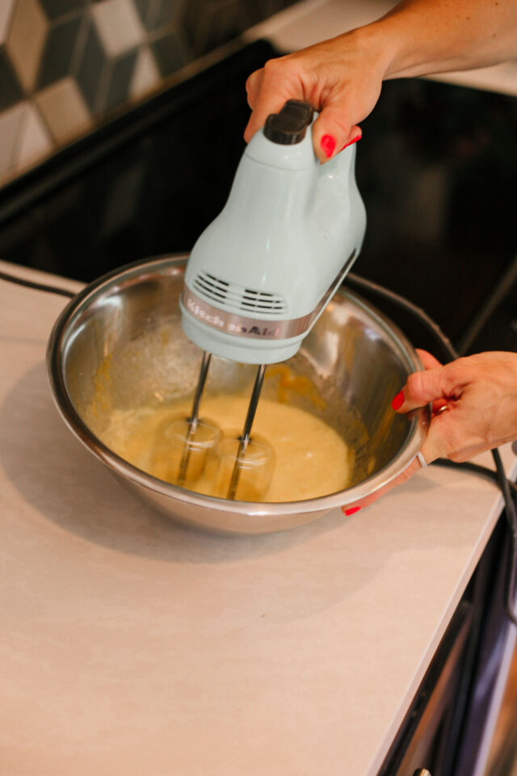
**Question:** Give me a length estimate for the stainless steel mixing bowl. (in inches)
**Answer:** I'd say 10.8in.

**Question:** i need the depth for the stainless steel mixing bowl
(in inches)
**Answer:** About 33.7in from the camera.

